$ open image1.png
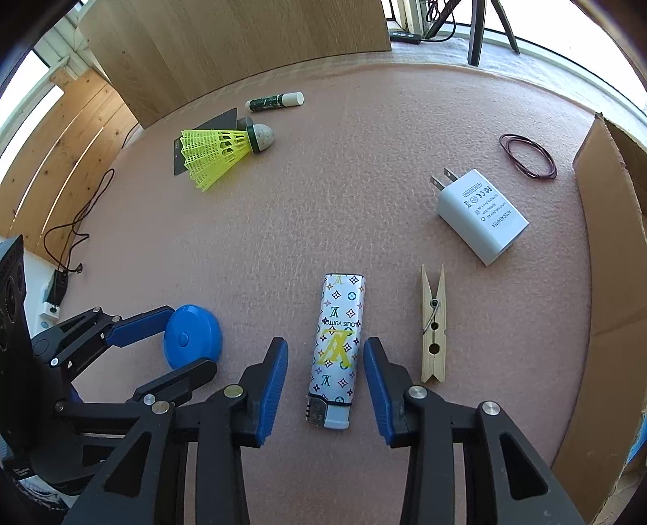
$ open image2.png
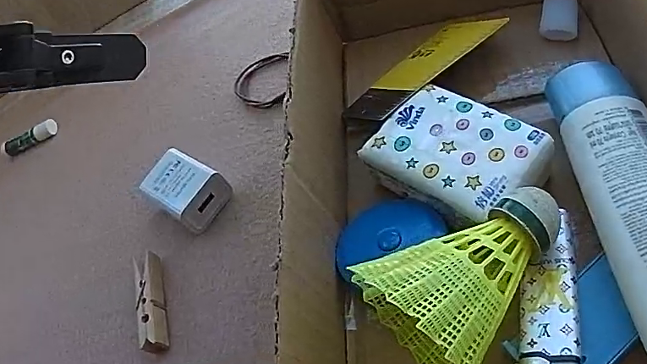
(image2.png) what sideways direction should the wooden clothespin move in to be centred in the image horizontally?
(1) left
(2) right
(2)
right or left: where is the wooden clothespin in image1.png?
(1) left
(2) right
(2)
